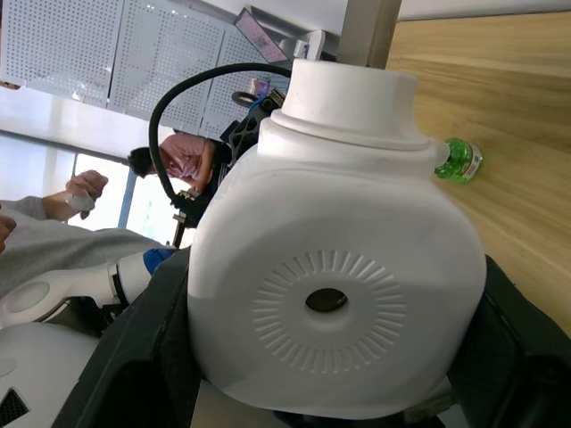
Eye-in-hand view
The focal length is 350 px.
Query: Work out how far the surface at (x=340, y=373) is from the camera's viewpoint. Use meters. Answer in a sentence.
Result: Along the camera's viewing axis, the surface at (x=340, y=373) is 0.073 m out.
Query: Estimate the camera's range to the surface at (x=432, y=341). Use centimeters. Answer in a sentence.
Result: Looking through the camera, the surface at (x=432, y=341) is about 6.9 cm away.
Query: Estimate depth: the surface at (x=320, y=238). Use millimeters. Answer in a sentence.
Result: The surface at (x=320, y=238) lies at roughly 62 mm from the camera.
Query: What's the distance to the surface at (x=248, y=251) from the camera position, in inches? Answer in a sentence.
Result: Along the camera's viewing axis, the surface at (x=248, y=251) is 2.4 in out.
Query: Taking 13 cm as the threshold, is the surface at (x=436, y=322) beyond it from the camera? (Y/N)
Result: N
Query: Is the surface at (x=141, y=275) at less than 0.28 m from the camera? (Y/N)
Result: N
